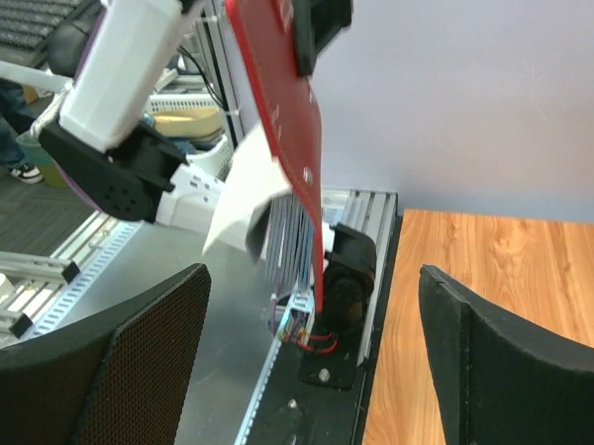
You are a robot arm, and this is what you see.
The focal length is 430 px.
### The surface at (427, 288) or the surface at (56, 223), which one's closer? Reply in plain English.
The surface at (427, 288), by the look of it.

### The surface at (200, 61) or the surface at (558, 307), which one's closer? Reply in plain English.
The surface at (558, 307), by the look of it.

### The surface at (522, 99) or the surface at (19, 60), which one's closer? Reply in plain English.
The surface at (19, 60), by the look of it.

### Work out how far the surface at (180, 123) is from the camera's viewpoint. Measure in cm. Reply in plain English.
Its depth is about 93.7 centimetres.

